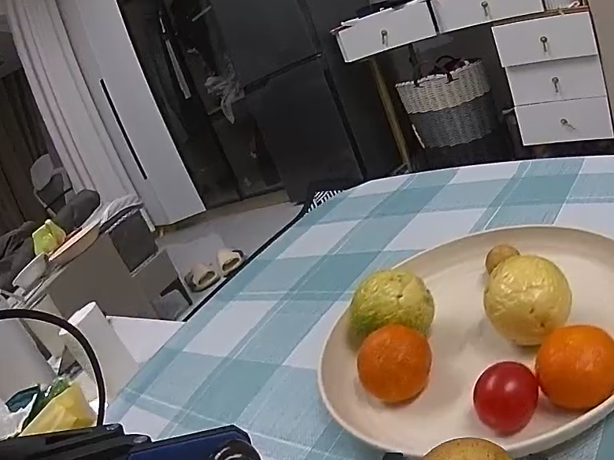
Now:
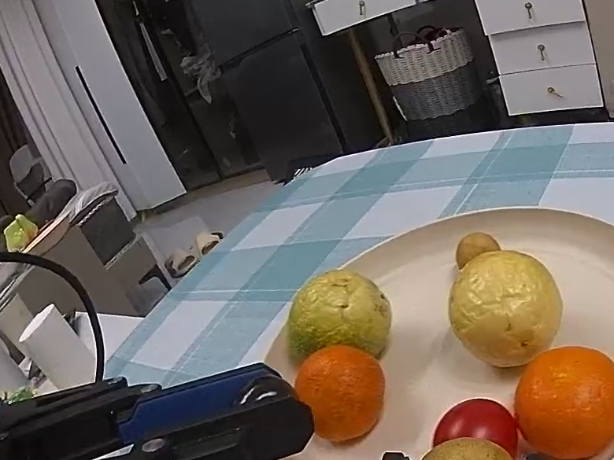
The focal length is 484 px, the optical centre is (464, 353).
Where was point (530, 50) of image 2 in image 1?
[544, 82]
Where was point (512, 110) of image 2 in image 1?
[527, 140]
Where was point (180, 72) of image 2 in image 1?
[204, 91]
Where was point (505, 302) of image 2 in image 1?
[529, 291]
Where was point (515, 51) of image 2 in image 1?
[530, 83]
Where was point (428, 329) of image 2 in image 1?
[463, 320]
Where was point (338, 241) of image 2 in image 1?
[377, 252]
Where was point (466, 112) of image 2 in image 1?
[482, 141]
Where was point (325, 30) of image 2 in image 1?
[348, 57]
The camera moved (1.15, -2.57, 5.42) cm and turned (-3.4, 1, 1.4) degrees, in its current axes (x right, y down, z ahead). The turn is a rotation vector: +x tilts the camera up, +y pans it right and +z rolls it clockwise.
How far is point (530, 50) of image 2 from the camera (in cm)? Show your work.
In image 1: (544, 82)
Lens distortion: too large to triangulate
Depth by eye: about 134.6 cm
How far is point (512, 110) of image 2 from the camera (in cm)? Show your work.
In image 1: (527, 140)
Lens distortion: too large to triangulate
Depth by eye: about 153.3 cm
